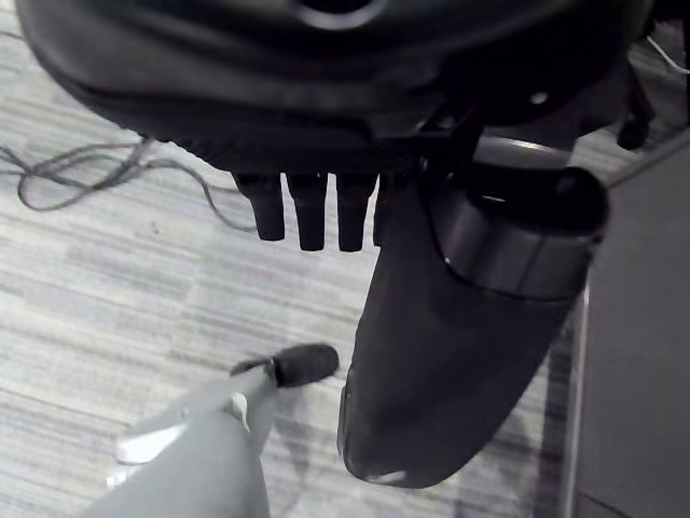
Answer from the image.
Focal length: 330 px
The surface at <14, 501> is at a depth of 20 inches.
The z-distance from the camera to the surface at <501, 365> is 3 inches.
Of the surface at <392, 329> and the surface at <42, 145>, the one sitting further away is the surface at <42, 145>.
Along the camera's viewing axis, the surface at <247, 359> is 23 inches out.
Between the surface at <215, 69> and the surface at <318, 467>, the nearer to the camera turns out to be the surface at <215, 69>.
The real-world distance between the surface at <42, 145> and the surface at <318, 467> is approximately 31 inches.
